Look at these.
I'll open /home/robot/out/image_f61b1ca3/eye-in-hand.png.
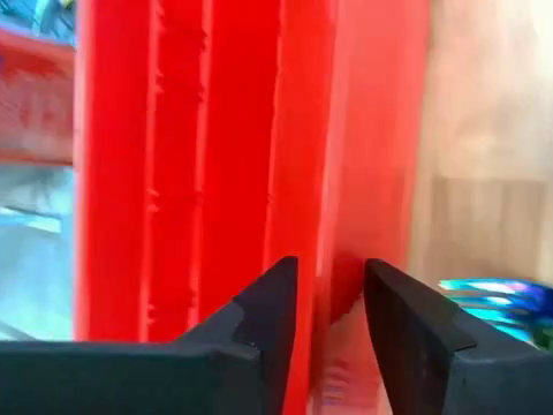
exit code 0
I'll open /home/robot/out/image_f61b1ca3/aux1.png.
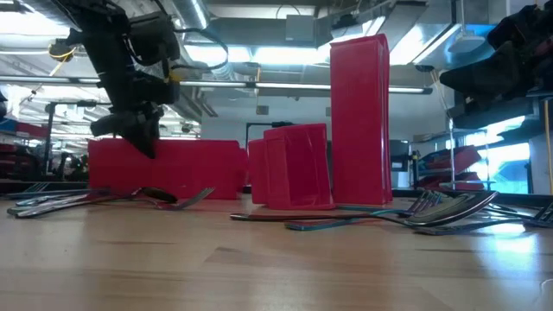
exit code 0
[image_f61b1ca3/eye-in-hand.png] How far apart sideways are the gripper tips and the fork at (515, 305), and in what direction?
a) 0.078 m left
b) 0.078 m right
b
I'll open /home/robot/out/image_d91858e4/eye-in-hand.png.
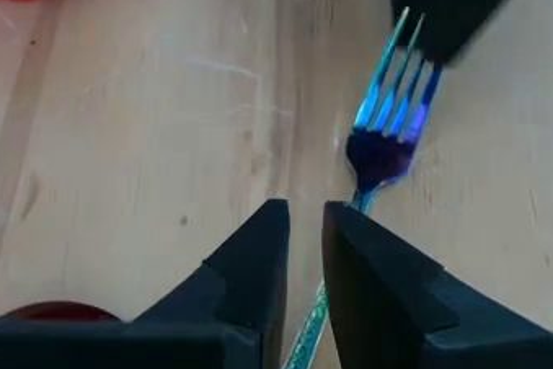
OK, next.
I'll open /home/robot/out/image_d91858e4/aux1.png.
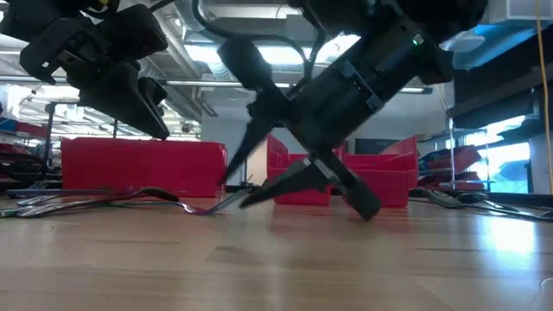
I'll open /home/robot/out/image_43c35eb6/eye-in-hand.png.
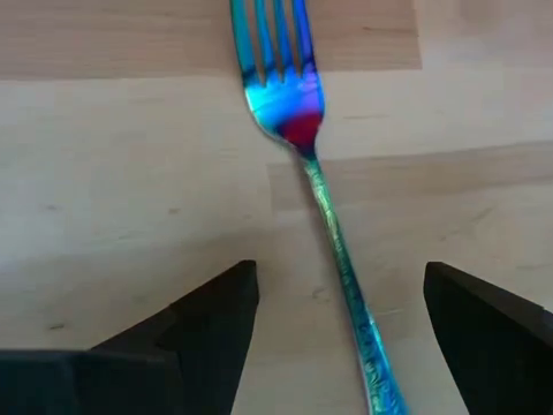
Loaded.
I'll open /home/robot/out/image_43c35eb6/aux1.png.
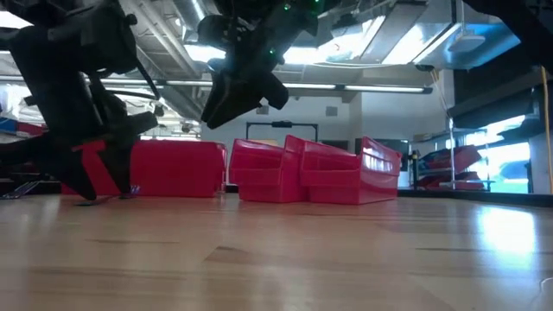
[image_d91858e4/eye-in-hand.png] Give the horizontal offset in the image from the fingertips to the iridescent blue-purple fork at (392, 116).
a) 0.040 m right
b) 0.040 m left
a
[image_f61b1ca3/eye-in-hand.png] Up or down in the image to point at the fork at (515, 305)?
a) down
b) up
a
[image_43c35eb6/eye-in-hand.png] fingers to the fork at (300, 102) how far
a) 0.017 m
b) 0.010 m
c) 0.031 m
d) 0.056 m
d
